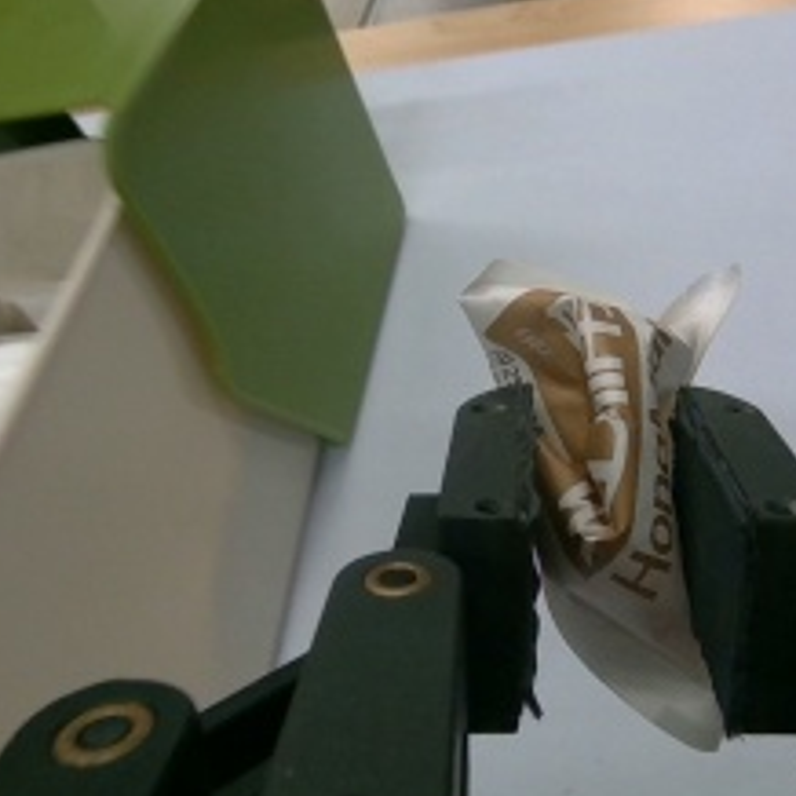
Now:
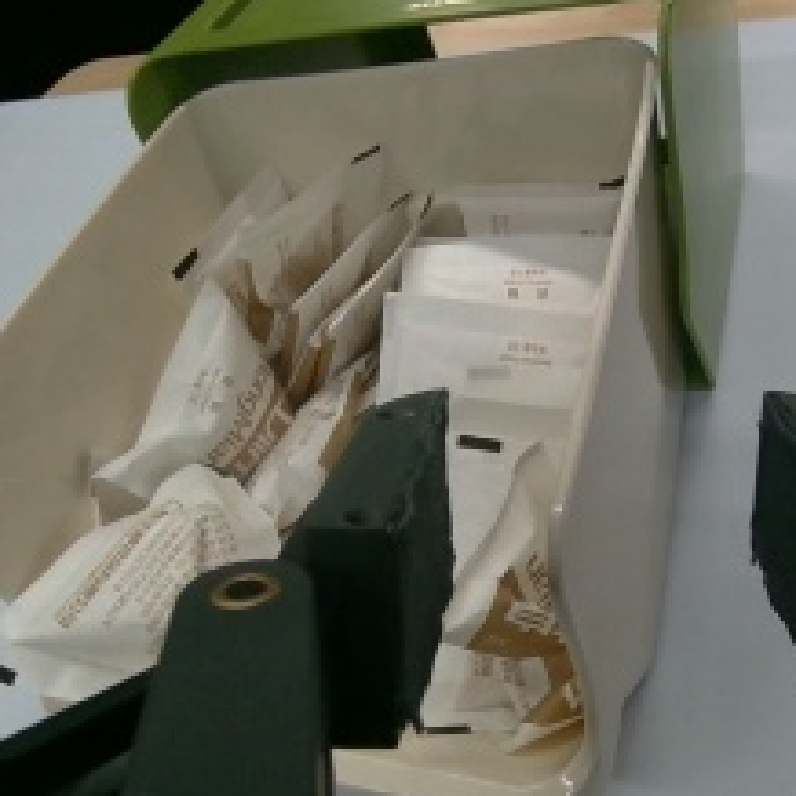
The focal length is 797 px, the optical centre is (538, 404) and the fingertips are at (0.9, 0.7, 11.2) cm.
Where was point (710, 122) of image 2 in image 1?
[283, 187]
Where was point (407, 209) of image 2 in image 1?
out of view
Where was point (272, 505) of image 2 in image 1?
out of view
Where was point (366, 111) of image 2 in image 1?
out of view
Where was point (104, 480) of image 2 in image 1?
out of view
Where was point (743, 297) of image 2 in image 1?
[394, 341]
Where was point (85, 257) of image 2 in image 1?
out of view
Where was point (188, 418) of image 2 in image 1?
out of view
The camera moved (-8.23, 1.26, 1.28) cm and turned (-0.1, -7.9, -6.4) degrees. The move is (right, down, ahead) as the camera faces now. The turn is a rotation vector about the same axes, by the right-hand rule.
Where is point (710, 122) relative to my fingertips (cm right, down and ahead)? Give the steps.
Same point in image 1: (283, 187)
Lens distortion: small
Without the rotation = (283, 187) rotated by (0.1, 7.9, 6.4) degrees = (424, 172)
Shift in x = 424 − 710 = -286 px
Pixels from centre = 424 − 538 = -114 px
Depth = (focal length × move right − pixels from centre × move ahead) / shift = (797 × (-8.23) − (-114) × 1.28) / (-286) = (-6559.31 − (-145.92)) / (-286) = -6413.39 / (-286) = 22.4 cm
Right of the camera = (x − centre x) × depth / focal length = (710 − 538) × 22.4 / 797 = 4.8 cm
Down from the camera = (y − centre y) × depth / focal length = (122 − 404) × 22.4 / 797 = -7.9 cm
From the fingertips = (right, down, depth) − fingertips = (4.8, -7.9, 22.4) − (0.9, 0.7, 11.2) = (3.9, -8.6, 11.2) cm
Would closing now pinch that exact spot? no
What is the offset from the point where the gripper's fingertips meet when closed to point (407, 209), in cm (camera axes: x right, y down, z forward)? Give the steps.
Same point in image 1: out of view, so can't triangulate
Estimated depth ≈ 22.1 cm
Right of the camera = (x − centre x) × depth / focal length = (407 − 538) × 22.1 / 797 = -3.6 cm
Down from the camera = (y − centre y) × depth / focal length = (209 − 404) × 22.1 / 797 = -5.4 cm
From the fingertips = (right, down, depth) − fingertips = (-3.6, -5.4, 22.1) − (0.9, 0.7, 11.2) = (-4.5, -6.1, 10.9) cm
Would closing now pinch that exact spot? no
